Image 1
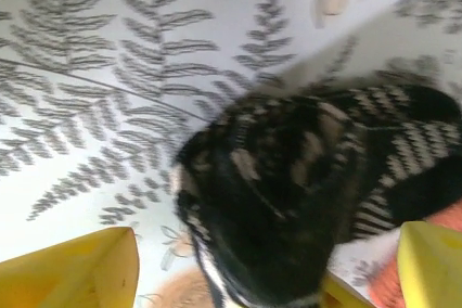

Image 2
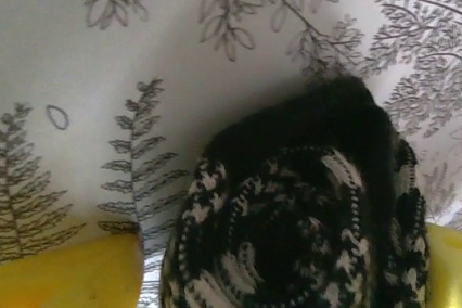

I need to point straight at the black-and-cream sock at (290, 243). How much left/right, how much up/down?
Right by 0.1 in; up by 0.5 in.

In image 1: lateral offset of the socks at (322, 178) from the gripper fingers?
Right by 0.6 in.

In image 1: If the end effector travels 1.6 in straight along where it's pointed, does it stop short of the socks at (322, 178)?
No.

